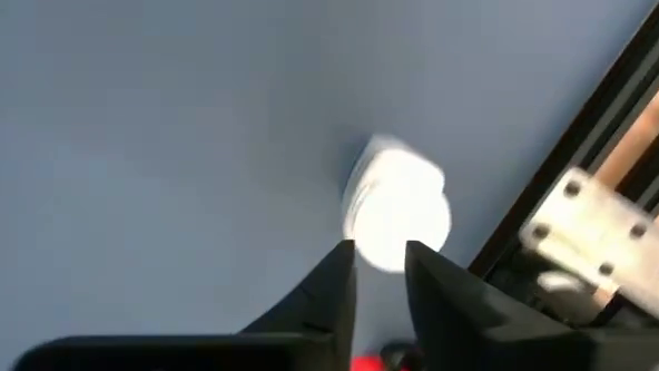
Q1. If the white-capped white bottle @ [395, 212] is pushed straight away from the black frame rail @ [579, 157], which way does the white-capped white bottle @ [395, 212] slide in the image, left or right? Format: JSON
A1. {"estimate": "left"}

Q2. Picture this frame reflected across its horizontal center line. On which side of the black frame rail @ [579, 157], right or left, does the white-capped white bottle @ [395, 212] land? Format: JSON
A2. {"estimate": "left"}

